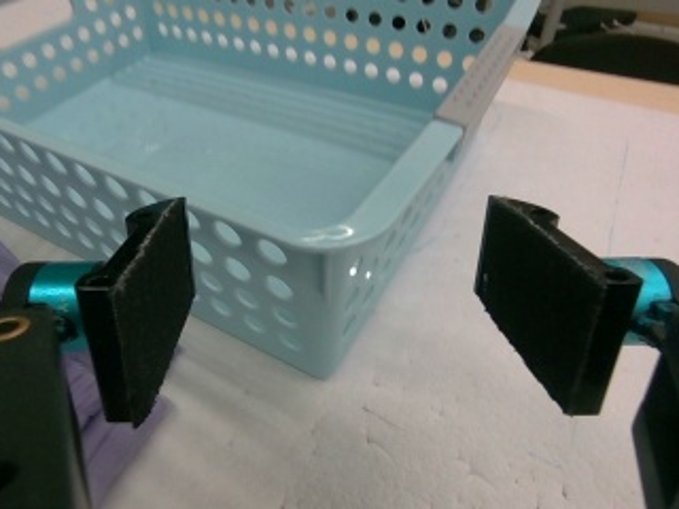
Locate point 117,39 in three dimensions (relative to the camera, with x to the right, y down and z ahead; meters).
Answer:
(-0.167, -0.163, 0.333)

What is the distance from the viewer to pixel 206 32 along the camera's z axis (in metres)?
0.33

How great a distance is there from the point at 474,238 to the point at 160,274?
17.1 centimetres

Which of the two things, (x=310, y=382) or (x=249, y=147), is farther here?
(x=249, y=147)

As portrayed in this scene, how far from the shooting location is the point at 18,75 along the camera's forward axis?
277mm

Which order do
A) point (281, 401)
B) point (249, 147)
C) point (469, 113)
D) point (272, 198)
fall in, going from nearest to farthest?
1. point (469, 113)
2. point (281, 401)
3. point (272, 198)
4. point (249, 147)

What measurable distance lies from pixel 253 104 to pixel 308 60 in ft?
0.15

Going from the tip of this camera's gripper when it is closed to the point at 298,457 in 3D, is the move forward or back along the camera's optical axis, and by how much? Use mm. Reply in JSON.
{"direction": "forward", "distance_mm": 41}

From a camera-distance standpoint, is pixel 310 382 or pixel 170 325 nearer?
pixel 170 325

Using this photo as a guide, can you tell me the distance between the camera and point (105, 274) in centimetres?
7.2

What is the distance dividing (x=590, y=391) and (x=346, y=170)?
0.19 m

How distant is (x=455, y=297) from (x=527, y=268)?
0.11 meters

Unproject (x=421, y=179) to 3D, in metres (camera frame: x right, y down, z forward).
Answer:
(0.021, -0.020, 0.123)

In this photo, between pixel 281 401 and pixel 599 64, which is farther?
pixel 599 64

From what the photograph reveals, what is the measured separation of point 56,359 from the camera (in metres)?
0.06

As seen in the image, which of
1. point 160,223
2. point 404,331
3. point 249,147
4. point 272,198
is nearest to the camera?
point 160,223

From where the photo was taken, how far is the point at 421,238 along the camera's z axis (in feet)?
0.74

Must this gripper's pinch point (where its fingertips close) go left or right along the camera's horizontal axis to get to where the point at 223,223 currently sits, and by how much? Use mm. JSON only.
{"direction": "left", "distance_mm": 30}

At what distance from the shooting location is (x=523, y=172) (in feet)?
0.86

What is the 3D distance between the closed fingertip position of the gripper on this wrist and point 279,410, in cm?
7.4

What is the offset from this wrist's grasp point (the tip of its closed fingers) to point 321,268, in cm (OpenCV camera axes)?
(-0.3, -0.3, 0.3)

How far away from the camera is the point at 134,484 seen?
0.15m

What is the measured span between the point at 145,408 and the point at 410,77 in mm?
258

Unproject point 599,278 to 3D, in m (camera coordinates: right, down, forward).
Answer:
(0.041, 0.004, 0.076)

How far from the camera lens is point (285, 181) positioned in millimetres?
252

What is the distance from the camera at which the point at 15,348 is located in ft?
0.20
